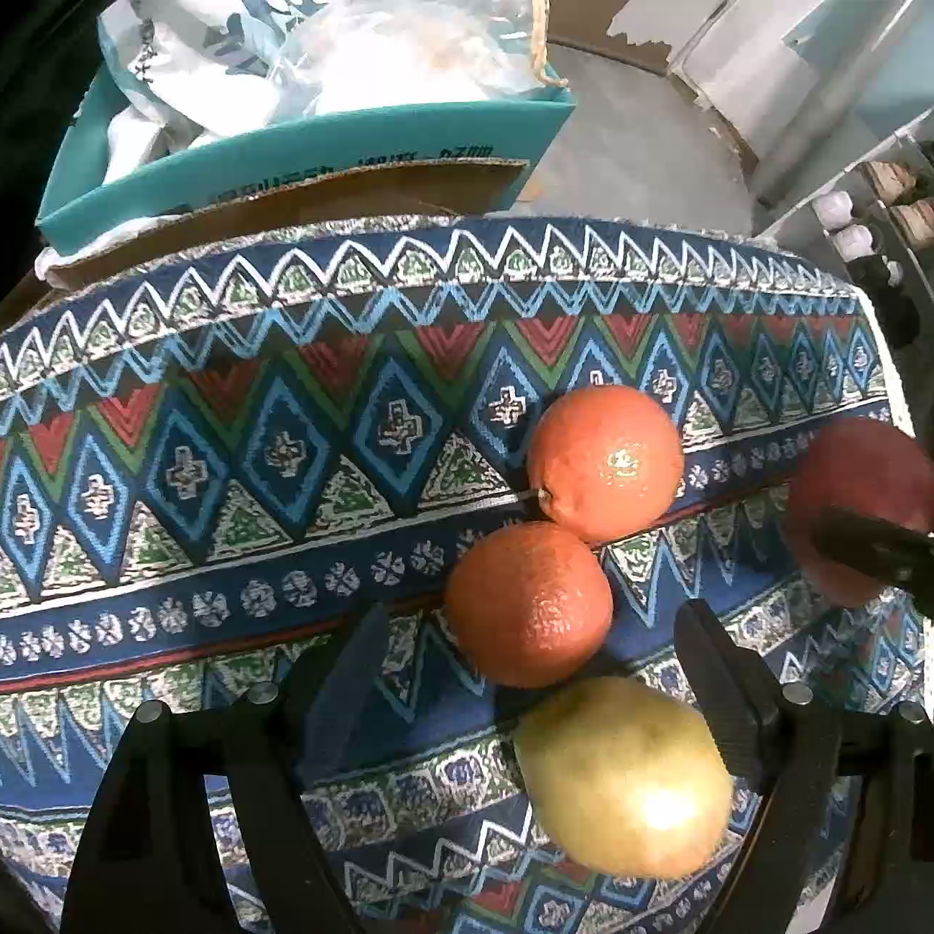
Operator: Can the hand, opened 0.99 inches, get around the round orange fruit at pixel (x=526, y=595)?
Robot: Nope
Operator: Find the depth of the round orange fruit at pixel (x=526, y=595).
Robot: I'd say 4.1 inches.
